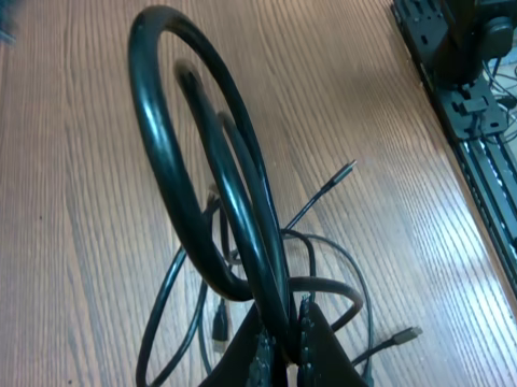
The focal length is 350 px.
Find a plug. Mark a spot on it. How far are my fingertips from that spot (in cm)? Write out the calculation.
Where the fingertips would meet: pixel (289, 317), depth ≈ 9.5 cm
Plug: pixel (221, 320), depth ≈ 37.7 cm
Forward = object depth - fingertip depth = 37.7 - 9.5 = 28.2 cm
Right of the fingertips ≈ -7.6 cm
Down from the fingertips ≈ 10.4 cm
Distance = √(forward² + right² + down²) = √(28.2² + (-7.6)² + 10.4²) = 31.0 cm
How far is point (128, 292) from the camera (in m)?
0.389
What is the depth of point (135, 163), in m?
0.442
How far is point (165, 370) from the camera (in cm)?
36.1
